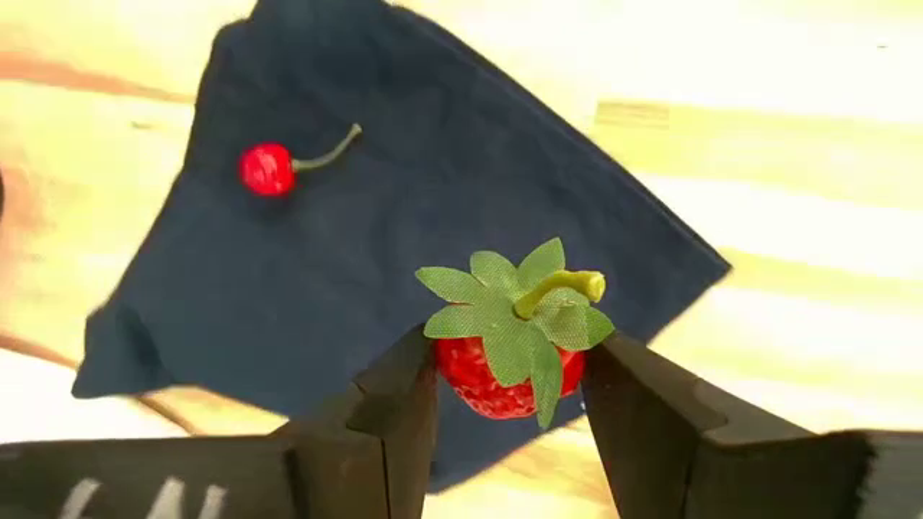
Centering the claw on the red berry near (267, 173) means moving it 9.6 centimeters left and 2.1 centimeters up.
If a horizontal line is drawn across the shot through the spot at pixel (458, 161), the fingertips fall below it.
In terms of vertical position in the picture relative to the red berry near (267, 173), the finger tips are further down.
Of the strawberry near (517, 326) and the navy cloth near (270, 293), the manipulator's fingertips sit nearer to the strawberry.
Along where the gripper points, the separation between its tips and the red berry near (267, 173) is 9.9 centimeters.
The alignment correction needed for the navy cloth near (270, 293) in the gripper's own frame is 10.3 centimeters left and 3.5 centimeters down.
